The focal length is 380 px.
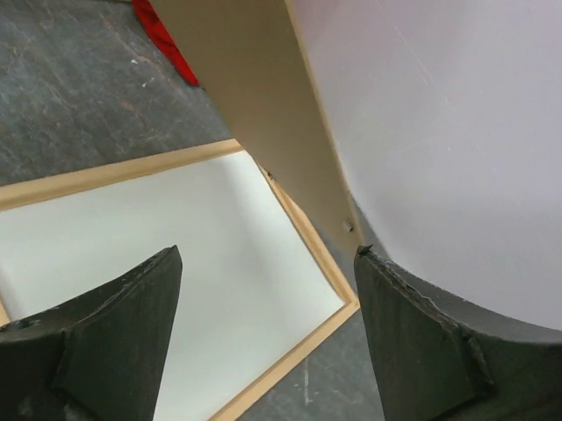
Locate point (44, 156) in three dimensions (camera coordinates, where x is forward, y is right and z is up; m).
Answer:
(0.444, -0.283, 0.065)

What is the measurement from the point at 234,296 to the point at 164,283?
1.286 feet

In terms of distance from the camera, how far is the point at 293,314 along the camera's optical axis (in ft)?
1.784

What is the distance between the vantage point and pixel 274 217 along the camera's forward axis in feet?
2.002

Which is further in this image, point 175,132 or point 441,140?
point 441,140

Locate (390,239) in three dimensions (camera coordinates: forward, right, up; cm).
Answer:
(76.1, 21.7, -5.9)

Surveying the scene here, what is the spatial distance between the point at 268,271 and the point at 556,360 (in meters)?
0.514

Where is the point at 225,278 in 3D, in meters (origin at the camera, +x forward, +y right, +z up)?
(0.507, -0.075, -0.091)

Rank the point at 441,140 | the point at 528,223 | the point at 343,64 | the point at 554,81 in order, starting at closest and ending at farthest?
the point at 554,81 → the point at 528,223 → the point at 441,140 → the point at 343,64

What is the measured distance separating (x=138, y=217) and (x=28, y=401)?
44.4 cm

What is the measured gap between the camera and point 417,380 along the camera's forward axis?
8.7cm

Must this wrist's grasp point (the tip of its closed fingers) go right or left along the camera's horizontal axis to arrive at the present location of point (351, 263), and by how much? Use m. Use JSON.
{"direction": "right", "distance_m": 0.128}

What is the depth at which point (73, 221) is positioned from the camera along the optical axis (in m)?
0.426

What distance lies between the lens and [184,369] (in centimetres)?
42.3

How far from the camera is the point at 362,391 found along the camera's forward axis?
55.2cm

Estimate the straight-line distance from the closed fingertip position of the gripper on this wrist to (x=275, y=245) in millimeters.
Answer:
438

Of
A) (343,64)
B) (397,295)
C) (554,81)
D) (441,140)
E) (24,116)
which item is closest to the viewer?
(397,295)

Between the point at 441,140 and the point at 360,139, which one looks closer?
the point at 441,140

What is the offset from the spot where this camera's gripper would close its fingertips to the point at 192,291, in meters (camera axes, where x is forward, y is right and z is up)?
(0.323, -0.105, -0.084)

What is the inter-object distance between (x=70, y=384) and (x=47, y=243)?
1.302ft

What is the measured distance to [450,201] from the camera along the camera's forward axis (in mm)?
668

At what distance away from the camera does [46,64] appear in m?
0.502

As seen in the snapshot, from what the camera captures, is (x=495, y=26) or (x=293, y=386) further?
(x=495, y=26)

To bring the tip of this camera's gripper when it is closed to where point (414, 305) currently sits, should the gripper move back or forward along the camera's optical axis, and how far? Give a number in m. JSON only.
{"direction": "back", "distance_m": 0.061}

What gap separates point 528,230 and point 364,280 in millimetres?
589

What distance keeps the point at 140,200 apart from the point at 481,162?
0.529 m

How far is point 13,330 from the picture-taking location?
0.231 ft
